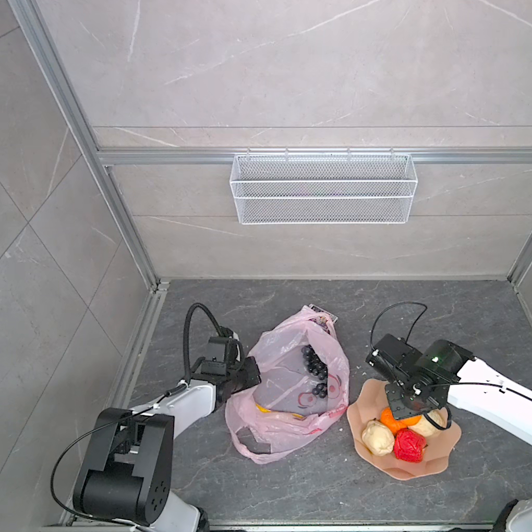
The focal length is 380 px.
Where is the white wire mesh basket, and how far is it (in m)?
(260, 196), 0.955 m
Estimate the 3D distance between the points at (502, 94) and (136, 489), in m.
1.018
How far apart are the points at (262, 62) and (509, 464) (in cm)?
103.1
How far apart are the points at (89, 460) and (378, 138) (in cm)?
86.8
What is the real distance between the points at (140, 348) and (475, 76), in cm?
107.9
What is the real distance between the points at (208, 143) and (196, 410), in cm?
65.0
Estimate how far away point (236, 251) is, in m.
1.194
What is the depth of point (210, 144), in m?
0.924
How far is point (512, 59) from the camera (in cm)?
79.4
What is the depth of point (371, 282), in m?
1.230
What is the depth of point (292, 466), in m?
0.860
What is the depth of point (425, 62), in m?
0.795
